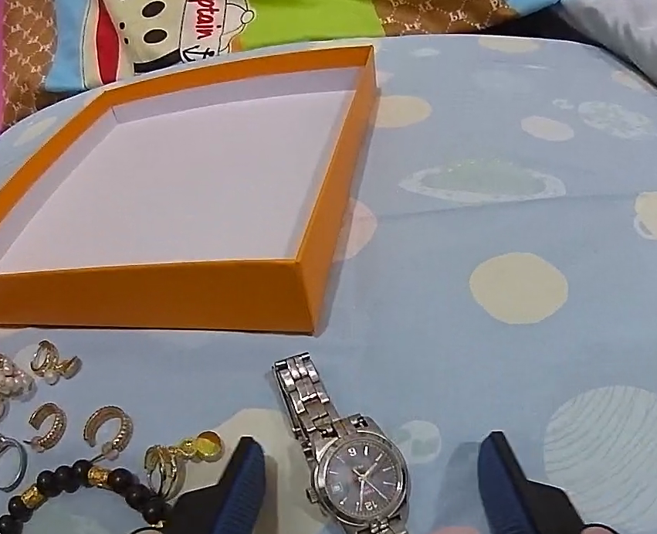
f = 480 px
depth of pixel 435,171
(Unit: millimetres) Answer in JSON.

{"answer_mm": 218}

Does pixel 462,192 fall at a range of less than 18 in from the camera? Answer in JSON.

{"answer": true}

